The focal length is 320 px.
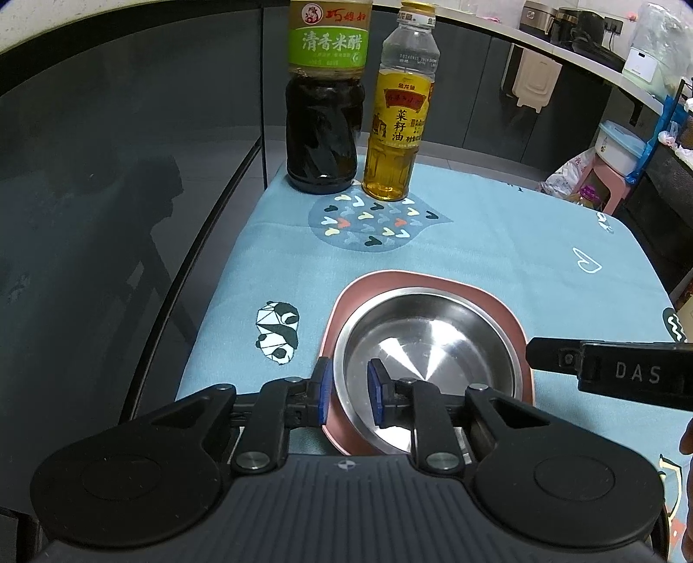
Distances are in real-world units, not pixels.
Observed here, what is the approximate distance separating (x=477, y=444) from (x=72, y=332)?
29.0 cm

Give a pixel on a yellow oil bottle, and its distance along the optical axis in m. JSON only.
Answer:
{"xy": [396, 116], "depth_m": 0.278}

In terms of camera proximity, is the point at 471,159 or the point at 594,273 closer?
the point at 594,273

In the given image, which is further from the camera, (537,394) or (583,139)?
(583,139)

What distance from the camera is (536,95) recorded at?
104.0 cm

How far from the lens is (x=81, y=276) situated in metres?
0.206

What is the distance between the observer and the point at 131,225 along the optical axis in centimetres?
27.3

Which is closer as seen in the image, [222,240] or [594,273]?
[594,273]

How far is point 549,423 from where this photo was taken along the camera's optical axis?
6.8 centimetres

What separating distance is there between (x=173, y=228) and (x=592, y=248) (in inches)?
21.99

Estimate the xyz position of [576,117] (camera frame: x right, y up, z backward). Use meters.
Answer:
(1.161, 0.873, -1.151)

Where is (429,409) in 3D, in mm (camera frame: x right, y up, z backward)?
(23, -33, -85)

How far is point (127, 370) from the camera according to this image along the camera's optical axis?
0.275 m

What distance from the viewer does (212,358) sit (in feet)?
0.715

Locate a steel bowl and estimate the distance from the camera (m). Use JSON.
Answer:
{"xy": [428, 341], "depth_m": 0.208}

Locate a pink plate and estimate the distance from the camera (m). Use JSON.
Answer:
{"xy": [489, 303], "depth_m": 0.220}

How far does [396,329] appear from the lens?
0.205 metres

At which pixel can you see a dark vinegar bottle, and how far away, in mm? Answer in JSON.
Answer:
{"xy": [325, 100], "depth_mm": 272}

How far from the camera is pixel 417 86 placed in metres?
0.252

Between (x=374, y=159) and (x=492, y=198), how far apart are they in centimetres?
17.7

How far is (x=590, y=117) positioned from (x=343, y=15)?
5.533 feet
